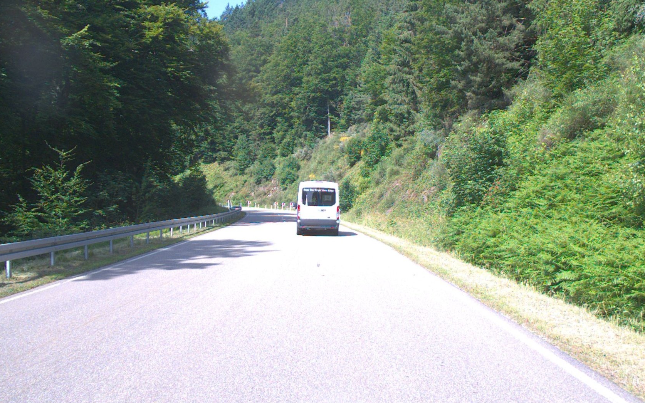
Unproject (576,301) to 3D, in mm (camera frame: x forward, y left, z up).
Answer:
(11008, -4555, -1719)

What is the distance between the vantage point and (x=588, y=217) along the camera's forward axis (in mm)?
13695

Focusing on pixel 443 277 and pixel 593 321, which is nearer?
pixel 593 321

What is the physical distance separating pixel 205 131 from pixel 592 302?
135 feet

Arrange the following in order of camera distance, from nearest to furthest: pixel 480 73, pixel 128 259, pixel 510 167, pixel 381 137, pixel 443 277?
pixel 443 277 → pixel 128 259 → pixel 510 167 → pixel 480 73 → pixel 381 137

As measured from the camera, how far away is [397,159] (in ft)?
213

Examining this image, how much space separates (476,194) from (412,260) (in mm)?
6133

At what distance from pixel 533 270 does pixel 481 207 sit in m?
8.21

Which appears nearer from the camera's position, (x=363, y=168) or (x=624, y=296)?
(x=624, y=296)

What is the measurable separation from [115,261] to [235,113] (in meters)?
31.7

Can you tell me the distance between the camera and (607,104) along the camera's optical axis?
19.6 meters

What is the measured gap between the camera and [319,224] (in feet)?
92.9

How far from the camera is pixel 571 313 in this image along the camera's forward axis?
879 cm

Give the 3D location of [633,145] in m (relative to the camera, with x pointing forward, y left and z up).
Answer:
(11.83, -6.03, 1.04)

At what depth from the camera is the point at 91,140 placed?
43.1 m

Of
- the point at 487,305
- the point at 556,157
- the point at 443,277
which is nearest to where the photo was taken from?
the point at 487,305

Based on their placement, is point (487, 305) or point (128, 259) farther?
point (128, 259)

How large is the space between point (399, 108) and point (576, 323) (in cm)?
6027

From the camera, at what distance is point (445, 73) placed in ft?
166

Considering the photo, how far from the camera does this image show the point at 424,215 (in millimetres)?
33495

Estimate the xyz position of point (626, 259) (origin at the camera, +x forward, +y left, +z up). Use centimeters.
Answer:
(983, -490, -90)

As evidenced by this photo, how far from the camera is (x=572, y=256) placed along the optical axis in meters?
12.4

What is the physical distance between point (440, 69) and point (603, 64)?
24808 millimetres
